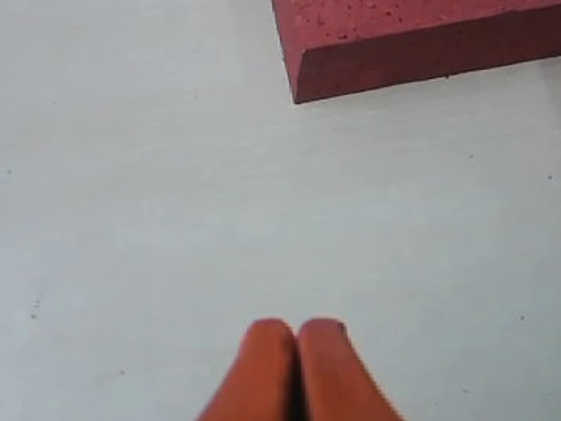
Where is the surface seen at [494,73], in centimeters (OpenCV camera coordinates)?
(9.7, -6.2, 34.2)

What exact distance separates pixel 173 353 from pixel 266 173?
3.27 inches

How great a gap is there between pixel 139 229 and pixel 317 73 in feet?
0.32

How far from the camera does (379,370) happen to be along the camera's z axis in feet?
0.99

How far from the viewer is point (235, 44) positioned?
0.34m

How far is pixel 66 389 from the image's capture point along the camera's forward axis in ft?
0.97

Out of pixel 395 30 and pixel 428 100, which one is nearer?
pixel 395 30

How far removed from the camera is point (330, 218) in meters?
0.32

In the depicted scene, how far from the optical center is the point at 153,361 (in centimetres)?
30.0

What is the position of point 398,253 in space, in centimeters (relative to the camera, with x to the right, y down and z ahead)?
(4.9, 1.8, 31.6)

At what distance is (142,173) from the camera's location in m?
0.32

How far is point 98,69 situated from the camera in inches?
13.15

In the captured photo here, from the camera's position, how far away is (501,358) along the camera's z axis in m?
0.31

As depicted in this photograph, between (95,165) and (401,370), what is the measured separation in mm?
151

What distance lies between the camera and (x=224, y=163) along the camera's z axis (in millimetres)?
324

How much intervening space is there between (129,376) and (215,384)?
3.3 cm

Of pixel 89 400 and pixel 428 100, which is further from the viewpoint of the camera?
pixel 428 100

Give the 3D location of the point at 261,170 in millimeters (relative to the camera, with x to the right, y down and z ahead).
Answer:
(-8, -17, 324)

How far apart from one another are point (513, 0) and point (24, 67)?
20.7 cm

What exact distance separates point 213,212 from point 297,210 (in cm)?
3.5
